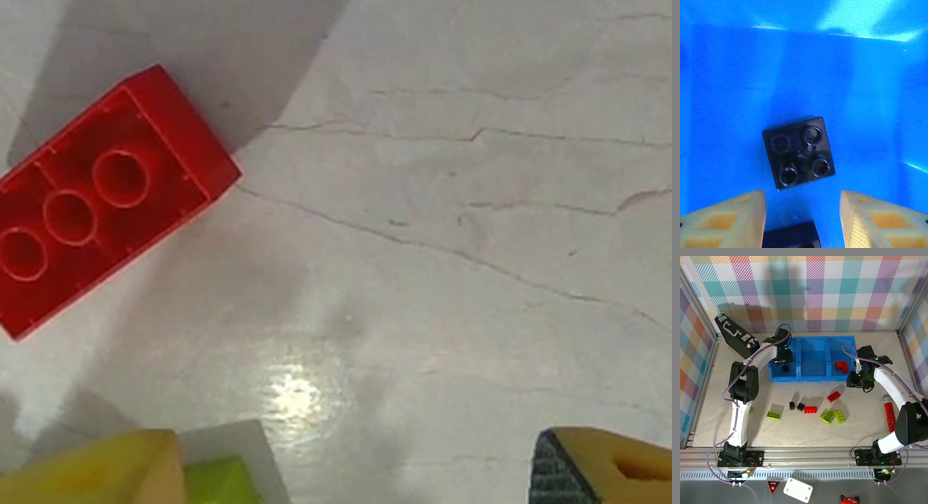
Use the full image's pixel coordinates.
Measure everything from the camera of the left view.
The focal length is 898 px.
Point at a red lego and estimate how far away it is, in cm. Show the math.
Pixel: (90, 199)
Edge pixels: (42, 146), (131, 258)
Span in the image = sqrt((131 - 42)**2 + (258 - 146)**2) = 143 px
Real span ~ 3.1 cm
Distance from the camera = focal length * real span / span in the image = 898 * 3.1 / 143 = 19.5 cm
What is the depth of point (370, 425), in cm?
22.0
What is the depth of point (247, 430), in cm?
22.7
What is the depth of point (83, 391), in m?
0.23
